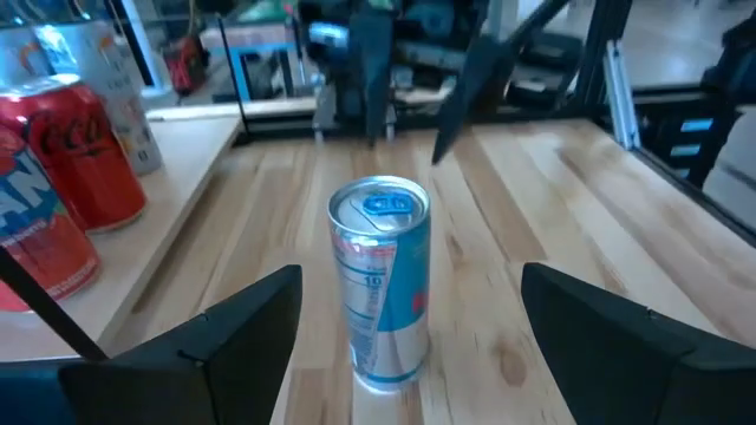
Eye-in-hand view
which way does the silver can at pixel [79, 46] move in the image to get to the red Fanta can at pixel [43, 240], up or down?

down

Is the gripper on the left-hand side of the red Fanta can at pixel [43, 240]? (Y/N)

N

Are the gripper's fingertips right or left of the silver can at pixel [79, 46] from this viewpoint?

right

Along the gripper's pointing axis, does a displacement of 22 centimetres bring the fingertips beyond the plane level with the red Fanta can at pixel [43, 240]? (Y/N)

Y

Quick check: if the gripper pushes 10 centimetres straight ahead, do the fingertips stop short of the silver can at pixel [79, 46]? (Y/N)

Y

